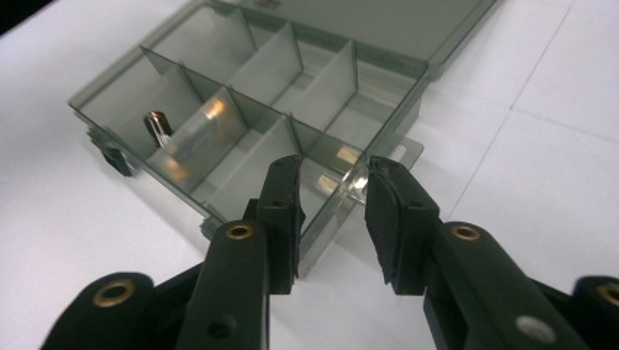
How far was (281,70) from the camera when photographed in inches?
8.72

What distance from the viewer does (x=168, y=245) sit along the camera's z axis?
189 millimetres

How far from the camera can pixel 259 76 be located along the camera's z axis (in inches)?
8.19

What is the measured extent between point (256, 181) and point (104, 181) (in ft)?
0.422

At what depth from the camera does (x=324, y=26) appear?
0.264 meters

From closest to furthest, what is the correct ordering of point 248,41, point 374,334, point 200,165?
1. point 374,334
2. point 200,165
3. point 248,41

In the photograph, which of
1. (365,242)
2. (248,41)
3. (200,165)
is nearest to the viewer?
(365,242)

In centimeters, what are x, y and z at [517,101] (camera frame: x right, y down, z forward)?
(12.9, -4.5, 19.4)

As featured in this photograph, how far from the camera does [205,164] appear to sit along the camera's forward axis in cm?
20.4

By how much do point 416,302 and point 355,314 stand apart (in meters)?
0.029

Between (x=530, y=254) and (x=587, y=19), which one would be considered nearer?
(x=530, y=254)

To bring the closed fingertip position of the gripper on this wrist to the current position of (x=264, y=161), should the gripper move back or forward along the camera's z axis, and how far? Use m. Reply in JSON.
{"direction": "forward", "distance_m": 0.059}

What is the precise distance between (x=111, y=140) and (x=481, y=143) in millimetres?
221

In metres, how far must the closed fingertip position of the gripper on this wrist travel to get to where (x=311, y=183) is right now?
0.079

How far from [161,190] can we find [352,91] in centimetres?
14.5

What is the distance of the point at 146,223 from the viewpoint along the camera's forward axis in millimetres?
200

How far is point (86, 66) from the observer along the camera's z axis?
30.5cm

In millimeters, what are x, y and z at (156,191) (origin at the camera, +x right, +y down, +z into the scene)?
(-101, 11, 211)

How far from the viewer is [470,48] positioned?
0.735 feet

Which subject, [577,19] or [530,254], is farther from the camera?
[577,19]

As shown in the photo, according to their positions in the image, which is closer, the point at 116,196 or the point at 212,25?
the point at 116,196

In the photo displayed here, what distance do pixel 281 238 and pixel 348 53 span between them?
0.486 feet

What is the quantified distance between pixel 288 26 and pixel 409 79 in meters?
0.085

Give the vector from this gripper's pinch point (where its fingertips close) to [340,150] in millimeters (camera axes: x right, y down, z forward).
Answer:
(7, -19, 49)

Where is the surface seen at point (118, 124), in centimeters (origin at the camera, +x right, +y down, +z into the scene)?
(-11.8, -3.1, 19.7)

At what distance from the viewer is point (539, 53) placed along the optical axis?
0.687 ft

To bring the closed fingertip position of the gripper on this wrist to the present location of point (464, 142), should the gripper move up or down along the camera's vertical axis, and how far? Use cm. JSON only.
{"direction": "up", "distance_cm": 2.6}
